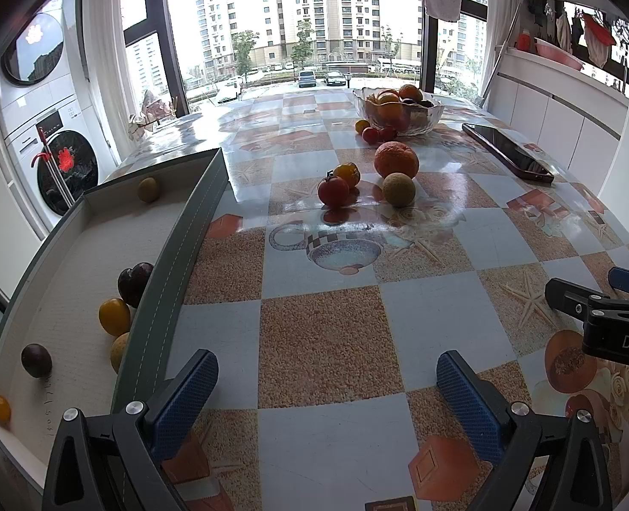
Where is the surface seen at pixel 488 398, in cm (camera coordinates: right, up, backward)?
(5.7, -4.6, -6.3)

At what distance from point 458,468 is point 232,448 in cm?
9.6

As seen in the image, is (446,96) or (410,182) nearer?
(410,182)

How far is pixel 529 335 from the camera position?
10.6cm

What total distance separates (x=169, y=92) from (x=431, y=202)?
1920mm

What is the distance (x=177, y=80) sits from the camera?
4.289 feet

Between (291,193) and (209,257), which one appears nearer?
(209,257)

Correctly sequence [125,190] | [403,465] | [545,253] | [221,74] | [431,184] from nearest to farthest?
[403,465] < [545,253] < [431,184] < [125,190] < [221,74]

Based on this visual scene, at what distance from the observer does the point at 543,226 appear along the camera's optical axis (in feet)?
0.55

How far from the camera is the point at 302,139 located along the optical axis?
30.7 cm

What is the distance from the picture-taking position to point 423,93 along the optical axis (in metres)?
0.32

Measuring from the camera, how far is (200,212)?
0.583ft

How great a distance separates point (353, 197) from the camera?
20.5cm

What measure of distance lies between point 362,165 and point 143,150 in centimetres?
43.4

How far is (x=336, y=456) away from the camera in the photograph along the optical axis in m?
0.08

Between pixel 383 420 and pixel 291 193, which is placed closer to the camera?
pixel 383 420

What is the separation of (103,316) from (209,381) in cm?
8.7

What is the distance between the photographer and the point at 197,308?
5.55 inches

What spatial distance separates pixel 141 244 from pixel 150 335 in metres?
0.11

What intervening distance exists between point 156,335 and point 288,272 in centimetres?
8.4

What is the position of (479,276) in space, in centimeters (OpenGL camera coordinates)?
(10.1, -1.1, -13.9)

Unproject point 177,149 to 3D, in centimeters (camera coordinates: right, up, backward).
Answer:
(-21.8, 17.2, -35.7)

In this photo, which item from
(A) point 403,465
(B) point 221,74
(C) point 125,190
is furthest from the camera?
(B) point 221,74
